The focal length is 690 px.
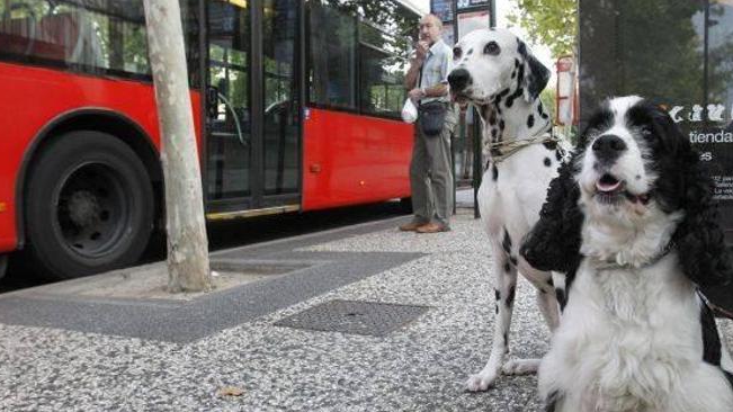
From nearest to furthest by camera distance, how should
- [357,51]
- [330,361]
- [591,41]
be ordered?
[591,41]
[330,361]
[357,51]

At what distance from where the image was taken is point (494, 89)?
9.74 feet

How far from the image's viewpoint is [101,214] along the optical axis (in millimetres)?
6454

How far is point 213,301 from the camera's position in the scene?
487 centimetres

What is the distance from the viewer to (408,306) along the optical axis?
4618mm

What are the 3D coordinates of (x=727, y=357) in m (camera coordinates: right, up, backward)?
(1.18, -0.49, -2.21)

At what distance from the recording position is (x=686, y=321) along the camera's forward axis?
74.7 inches

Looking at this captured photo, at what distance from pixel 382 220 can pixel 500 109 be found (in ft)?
27.3

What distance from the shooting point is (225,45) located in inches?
300

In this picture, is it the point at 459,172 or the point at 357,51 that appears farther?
the point at 459,172

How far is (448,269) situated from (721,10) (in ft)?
11.9

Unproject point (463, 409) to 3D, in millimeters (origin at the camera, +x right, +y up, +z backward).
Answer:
(392, -823, -2768)

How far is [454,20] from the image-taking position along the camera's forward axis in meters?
9.62

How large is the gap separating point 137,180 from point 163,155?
1443 millimetres

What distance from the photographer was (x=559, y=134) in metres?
3.08

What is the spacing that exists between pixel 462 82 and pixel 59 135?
4.22 m

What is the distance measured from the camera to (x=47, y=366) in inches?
139

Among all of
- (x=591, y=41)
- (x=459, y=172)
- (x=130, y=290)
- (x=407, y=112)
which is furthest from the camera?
(x=459, y=172)

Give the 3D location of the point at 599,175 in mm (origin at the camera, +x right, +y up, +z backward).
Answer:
(640, 85, -1880)

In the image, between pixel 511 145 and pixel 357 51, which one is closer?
pixel 511 145

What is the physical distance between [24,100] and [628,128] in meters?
4.99

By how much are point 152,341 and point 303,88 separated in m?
5.43

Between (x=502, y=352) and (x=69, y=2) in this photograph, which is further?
(x=69, y=2)
